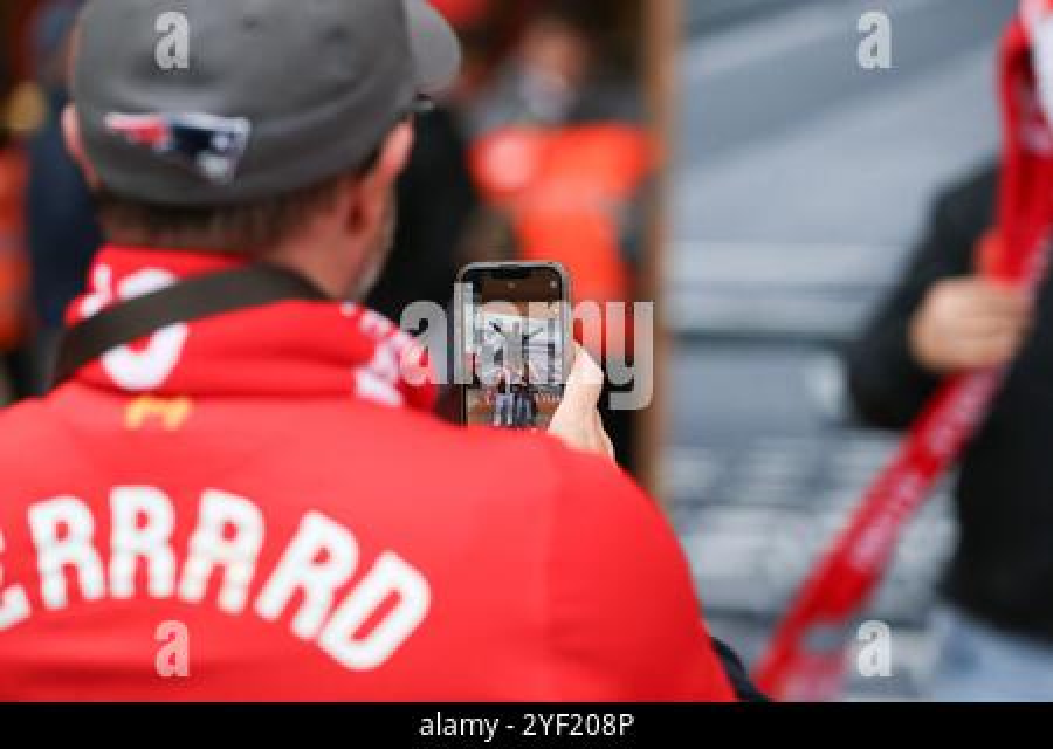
The spot at pixel (317, 118) has a depth from the camera of 1.69 metres.
In the comparison between the new england patriots logo on cap and the spot at pixel (1044, 363), the closer to the camera is the new england patriots logo on cap.
The real-world distance between the new england patriots logo on cap near (188, 141) and the smartphone near (513, 342) is approximately 0.23 metres.
In camera coordinates, the smartphone has a depth of 1.79 metres.
Going straight from the spot at pixel (1044, 363) to the spot at pixel (317, 118) covers 1.13 metres.
The camera sees the spot at pixel (356, 518) at a depth of 1.67 metres.
In this image, the depth of the spot at pixel (258, 459) is roughly 1.68 metres.
